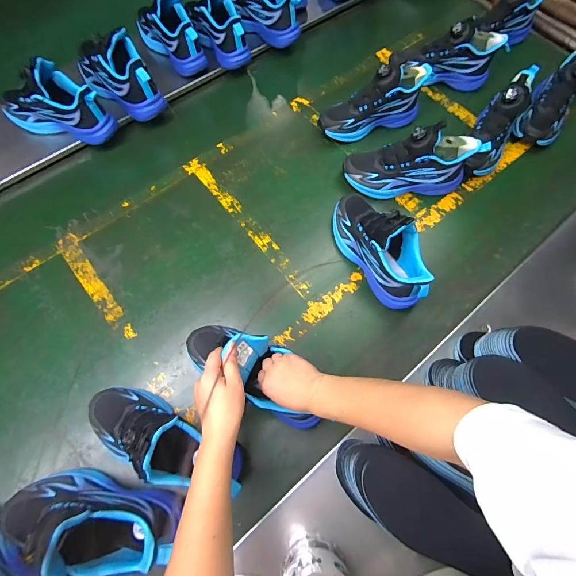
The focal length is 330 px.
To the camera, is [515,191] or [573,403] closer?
[573,403]

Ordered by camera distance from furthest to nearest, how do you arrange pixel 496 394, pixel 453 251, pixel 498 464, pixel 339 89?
pixel 339 89 → pixel 453 251 → pixel 496 394 → pixel 498 464

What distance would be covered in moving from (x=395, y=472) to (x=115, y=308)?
51.0 centimetres

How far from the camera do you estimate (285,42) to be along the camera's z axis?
0.81 m

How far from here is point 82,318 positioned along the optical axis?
0.57m

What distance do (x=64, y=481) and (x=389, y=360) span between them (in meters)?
0.51

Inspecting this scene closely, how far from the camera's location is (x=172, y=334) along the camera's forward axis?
0.57 metres

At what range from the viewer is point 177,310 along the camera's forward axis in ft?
1.92

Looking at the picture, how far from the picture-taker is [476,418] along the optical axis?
0.852 ft

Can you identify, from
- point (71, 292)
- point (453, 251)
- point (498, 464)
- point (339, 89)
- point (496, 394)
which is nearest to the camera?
point (498, 464)

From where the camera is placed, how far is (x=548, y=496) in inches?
8.25

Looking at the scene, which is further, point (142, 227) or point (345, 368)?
point (142, 227)

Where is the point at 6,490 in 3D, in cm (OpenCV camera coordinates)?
(-40.6, 29.2, 47.3)

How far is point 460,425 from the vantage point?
26.3 centimetres

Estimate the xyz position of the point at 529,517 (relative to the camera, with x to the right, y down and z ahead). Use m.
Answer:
(0.156, 0.148, 0.212)

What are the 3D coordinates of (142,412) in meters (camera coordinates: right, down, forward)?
(-0.201, 0.172, 0.454)

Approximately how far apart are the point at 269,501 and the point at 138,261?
462 millimetres

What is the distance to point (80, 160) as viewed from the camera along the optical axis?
71.9cm

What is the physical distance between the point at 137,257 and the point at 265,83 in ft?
1.92

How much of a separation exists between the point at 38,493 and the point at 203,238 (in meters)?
0.45

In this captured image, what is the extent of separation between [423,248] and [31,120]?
843mm

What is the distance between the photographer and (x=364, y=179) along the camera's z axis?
0.66 metres

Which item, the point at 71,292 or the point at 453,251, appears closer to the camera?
the point at 71,292
